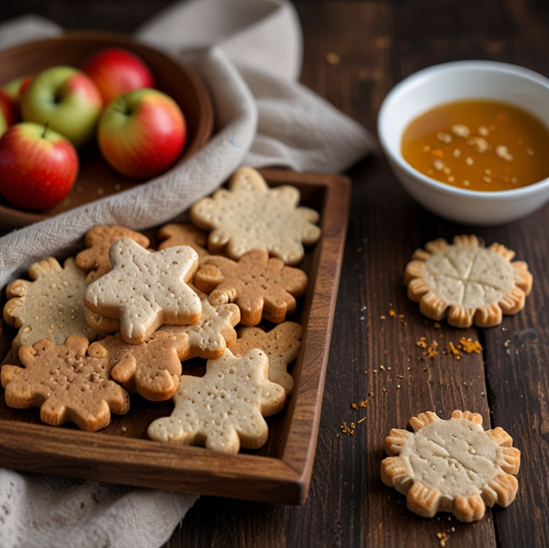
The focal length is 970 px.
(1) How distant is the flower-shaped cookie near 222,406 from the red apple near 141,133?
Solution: roughly 0.212 meters
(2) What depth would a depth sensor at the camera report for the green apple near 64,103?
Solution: 0.682 meters.
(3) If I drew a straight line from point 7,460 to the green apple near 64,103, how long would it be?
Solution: That's roughly 0.263 meters.
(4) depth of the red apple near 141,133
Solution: Depth: 0.662 meters.
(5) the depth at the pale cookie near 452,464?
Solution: Somewhere near 0.542 meters.
